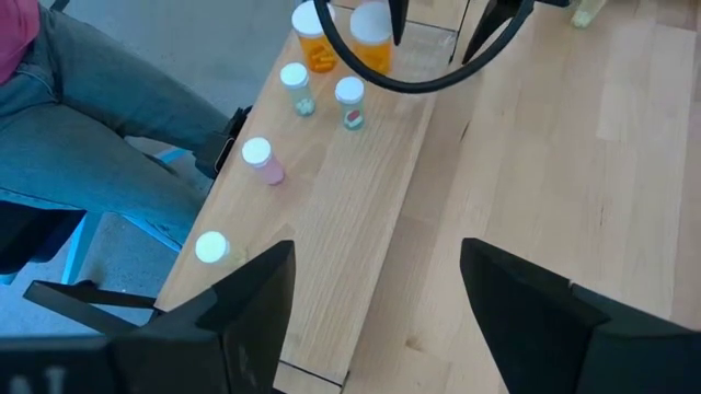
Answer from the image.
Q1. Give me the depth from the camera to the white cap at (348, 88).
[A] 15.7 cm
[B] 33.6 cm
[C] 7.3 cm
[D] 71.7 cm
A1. [B]

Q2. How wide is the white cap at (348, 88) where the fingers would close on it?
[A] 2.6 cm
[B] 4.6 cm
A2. [A]

